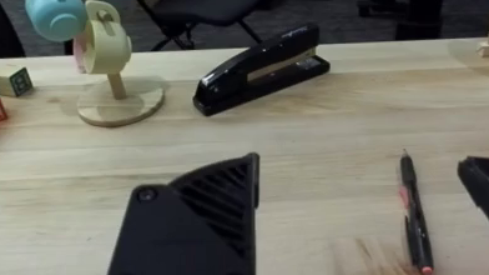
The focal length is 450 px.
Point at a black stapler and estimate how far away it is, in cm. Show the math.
Location: (281, 63)
Edge pixels: (250, 49), (266, 94)
Apparent span = √((266 - 250)² + (94 - 49)²) = 48 px
Real span ≈ 5.9 cm
Distance from the camera = focal length · real span / apparent span = 450 · 5.9 / 48 = 55.3 cm
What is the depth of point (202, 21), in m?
1.983
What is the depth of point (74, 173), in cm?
45.8
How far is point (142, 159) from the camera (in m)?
0.470
